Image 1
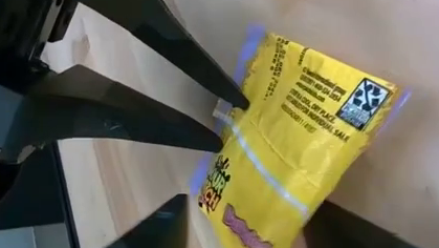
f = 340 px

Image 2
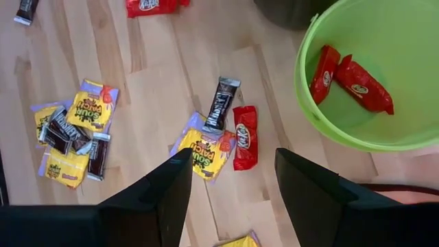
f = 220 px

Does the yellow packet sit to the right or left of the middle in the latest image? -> left
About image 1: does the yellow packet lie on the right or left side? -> right
